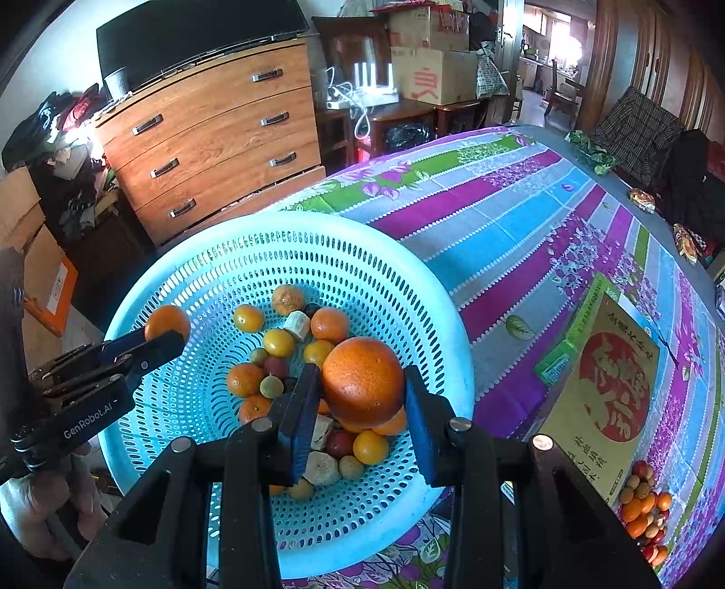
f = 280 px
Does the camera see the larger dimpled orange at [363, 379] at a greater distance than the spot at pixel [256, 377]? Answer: no
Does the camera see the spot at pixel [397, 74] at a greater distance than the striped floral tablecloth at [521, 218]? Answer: yes
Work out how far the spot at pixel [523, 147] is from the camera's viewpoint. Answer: Around 66.6 centimeters.
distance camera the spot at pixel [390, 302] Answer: Around 29.5 centimeters.
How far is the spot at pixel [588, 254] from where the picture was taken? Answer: Depth: 41.9 centimeters.
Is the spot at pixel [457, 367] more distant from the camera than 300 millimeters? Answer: no
